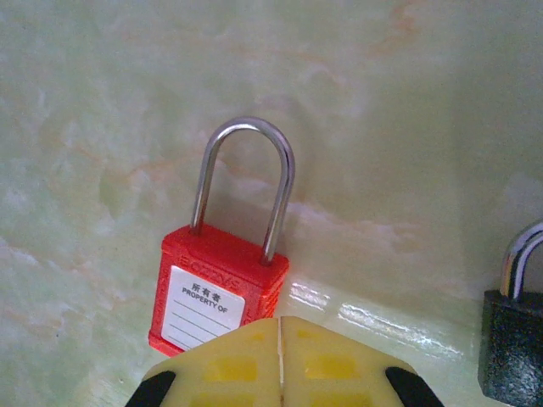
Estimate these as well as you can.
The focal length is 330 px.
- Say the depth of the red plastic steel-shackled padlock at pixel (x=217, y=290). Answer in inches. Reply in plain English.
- Measured from the camera, the red plastic steel-shackled padlock at pixel (x=217, y=290) is 4.0 inches away.
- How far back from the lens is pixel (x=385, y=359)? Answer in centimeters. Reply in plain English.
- Along the camera's viewing axis, pixel (x=385, y=359) is 6.7 centimeters out.
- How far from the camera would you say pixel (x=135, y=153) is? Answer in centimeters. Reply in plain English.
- Measured from the camera, pixel (x=135, y=153) is 12.7 centimeters away.
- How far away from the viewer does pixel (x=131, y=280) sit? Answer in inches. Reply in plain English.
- From the lens, pixel (x=131, y=280) is about 5.6 inches away.
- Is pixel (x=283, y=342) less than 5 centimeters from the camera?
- No.
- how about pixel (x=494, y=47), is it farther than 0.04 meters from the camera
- Yes.
